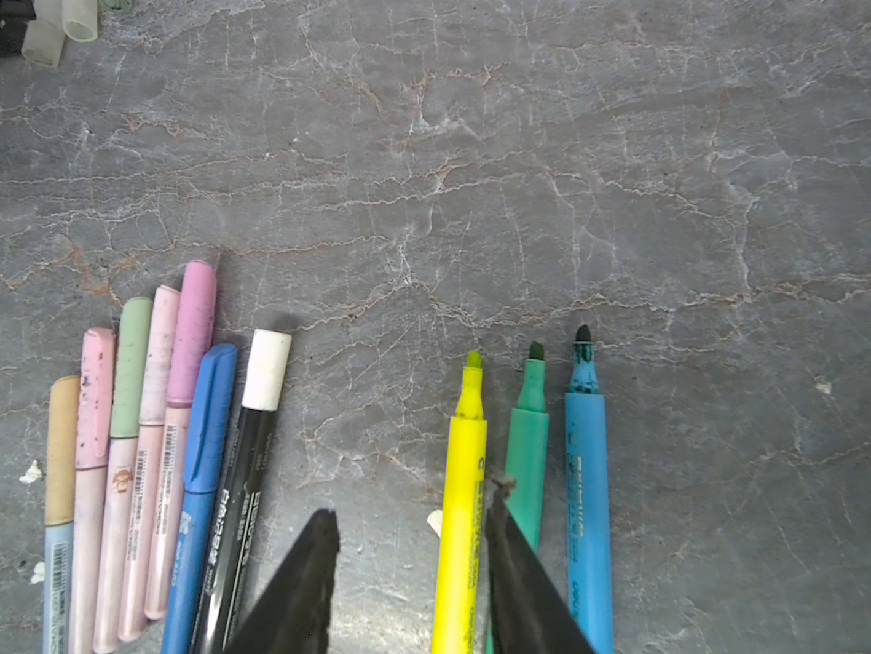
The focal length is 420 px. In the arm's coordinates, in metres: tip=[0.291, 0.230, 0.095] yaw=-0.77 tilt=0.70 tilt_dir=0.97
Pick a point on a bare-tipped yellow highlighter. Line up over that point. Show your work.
Bare-tipped yellow highlighter: pixel (466, 485)
Where the gripper would land: (430, 471)
Gap right in the image ≈ 0.015 m
Gap up in the image ≈ -0.002 m
Image right, in the arm's axes = (cos(yaw), sin(yaw)) = (cos(-0.77), sin(-0.77)) = (0.718, -0.696)
Image up, in the arm's axes = (-sin(yaw), cos(yaw)) = (0.696, 0.718)
Move = gap right · image right + gap up · image up = 0.015 · (0.718, -0.696) + (-0.002) · (0.696, 0.718) = (0.009, -0.012) m
New position = tip + move = (0.291, 0.230) + (0.009, -0.012) = (0.300, 0.218) m
Length of the move = √(0.009² + (-0.012)²) = 0.015 m
Lined up to begin with (within 0.02 m)? 0.015 < 0.02, so yes
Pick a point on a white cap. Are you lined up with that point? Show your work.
White cap: pixel (267, 370)
Where the gripper would land: (430, 471)
Gap right in the image ≈ -0.067 m
Gap up in the image ≈ 0.039 m
Image right, in the arm's axes = (cos(yaw), sin(yaw)) = (cos(-0.77), sin(-0.77)) = (0.718, -0.696)
Image up, in the arm's axes = (-sin(yaw), cos(yaw)) = (0.696, 0.718)
Move = gap right · image right + gap up · image up = -0.067 · (0.718, -0.696) + 0.039 · (0.696, 0.718) = (-0.021, 0.075) m
New position = tip + move = (0.291, 0.230) + (-0.021, 0.075) = (0.270, 0.305) m
Length of the move = √((-0.021)² + 0.075²) = 0.078 m
Lined up (within 0.02 m)? 0.078 ≥ 0.02, so no
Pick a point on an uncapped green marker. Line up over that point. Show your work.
Uncapped green marker: pixel (528, 434)
Where the gripper would land: (430, 471)
Gap right in the image ≈ 0.040 m
Gap up in the image ≈ 0.015 m
Image right, in the arm's axes = (cos(yaw), sin(yaw)) = (cos(-0.77), sin(-0.77)) = (0.718, -0.696)
Image up, in the arm's axes = (-sin(yaw), cos(yaw)) = (0.696, 0.718)
Move = gap right · image right + gap up · image up = 0.040 · (0.718, -0.696) + 0.015 · (0.696, 0.718) = (0.039, -0.017) m
New position = tip + move = (0.291, 0.230) + (0.039, -0.017) = (0.330, 0.213) m
Length of the move = √(0.039² + (-0.017)²) = 0.043 m
Lined up to begin with (within 0.02 m)? 0.043 ≥ 0.02, so no
